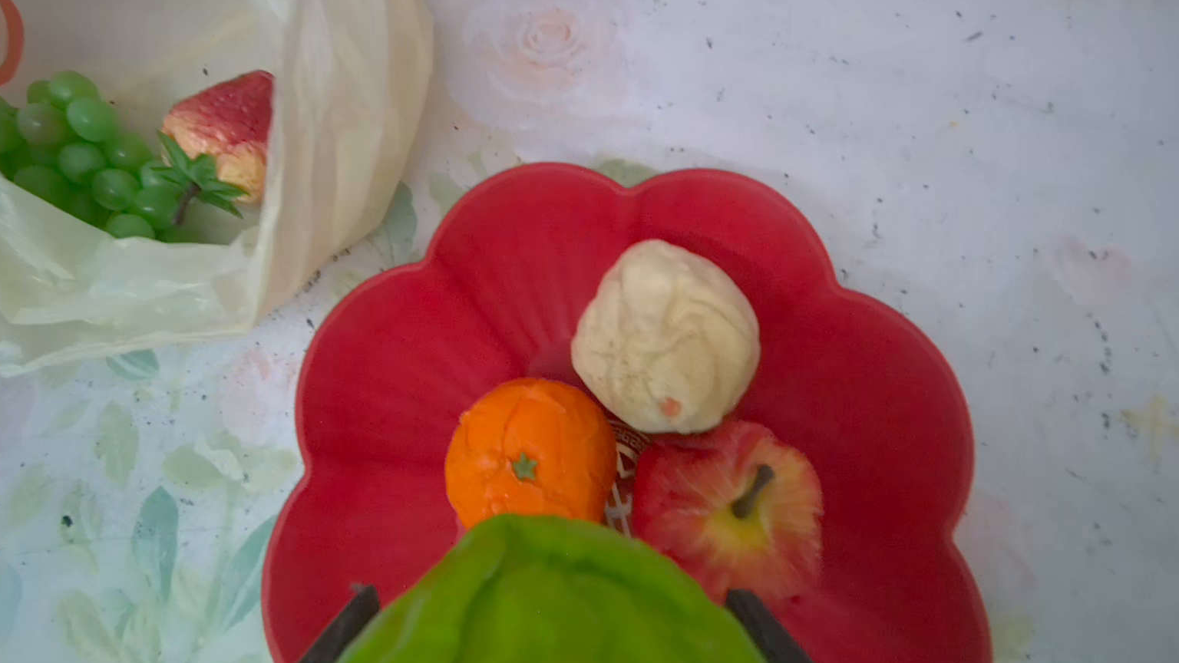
If this photo were flipped upside down, would the pale pear appear below the red apple?
Answer: yes
Which way should the red plate at column 388, row 355 slide to reach the farther side edge of the photo, left or right?
Answer: right
